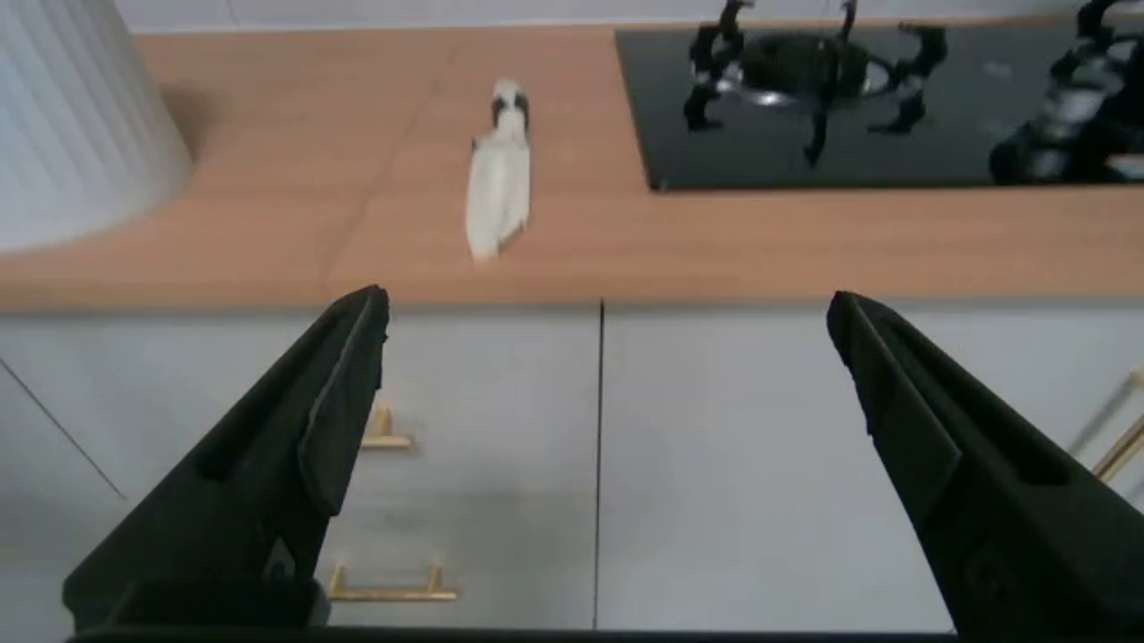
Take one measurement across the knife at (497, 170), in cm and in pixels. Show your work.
True size ≈ 4.2 cm
Endpoints: (469, 170), (529, 170)
Apparent size = 529 − 469 = 60 px
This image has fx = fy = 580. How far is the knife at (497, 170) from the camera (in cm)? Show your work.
Depth = focal length × true size ÷ apparent size = 580 × 4.2 ÷ 60 = 40.6 cm
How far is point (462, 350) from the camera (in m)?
0.375
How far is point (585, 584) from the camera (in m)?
0.628
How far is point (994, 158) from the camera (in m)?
0.430
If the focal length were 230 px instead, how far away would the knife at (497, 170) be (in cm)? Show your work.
Depth = focal length × true size ÷ apparent size = 230 × 4.2 ÷ 60 = 16.1 cm
